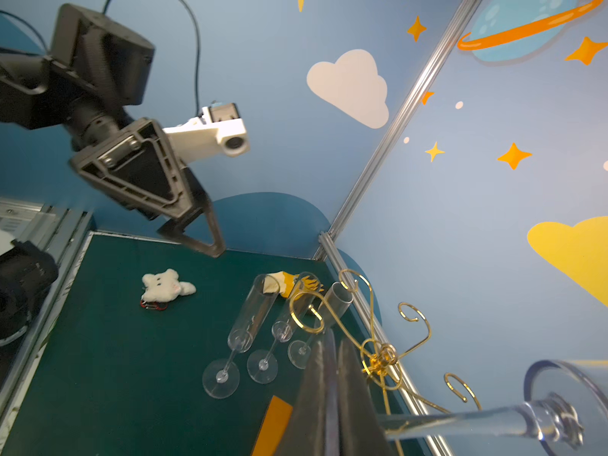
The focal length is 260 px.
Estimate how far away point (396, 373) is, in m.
0.674
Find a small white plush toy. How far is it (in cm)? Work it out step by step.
Pixel: (165, 287)
Opposite edges: (163, 272), (170, 301)
Size in pixels = sqrt((170 - 163)^2 + (301 - 272)^2) = 30 px
True size ≈ 6.3 cm
Distance from the camera = focal length * true size / size in pixels = 260 * 6.3 / 30 = 54.6 cm
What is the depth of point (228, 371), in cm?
51.9
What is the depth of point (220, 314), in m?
0.619
